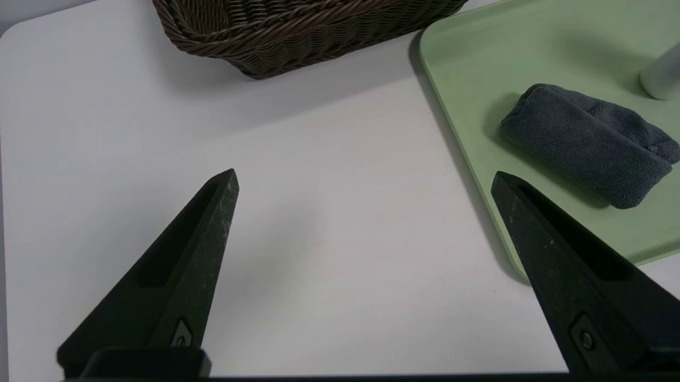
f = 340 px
From point (x=205, y=164) to the desk at (x=319, y=297) it is 16.5 cm.
Along the camera's viewing axis, point (x=205, y=164) is 32.8 cm out.
In this image, the depth of point (x=373, y=25) is roughly 30.4 cm.
In camera coordinates, point (x=665, y=127) has a depth of 30.5 cm.
Measured from the camera, the desk at (x=319, y=297) is 28.7 cm away.
In terms of distance to the camera, between point (x=410, y=366) and point (x=294, y=214) the larger belongs to point (x=294, y=214).
The image puts point (x=628, y=271) at a depth of 7.8 cm.
Point (x=458, y=207) is at a depth of 30.0 cm.
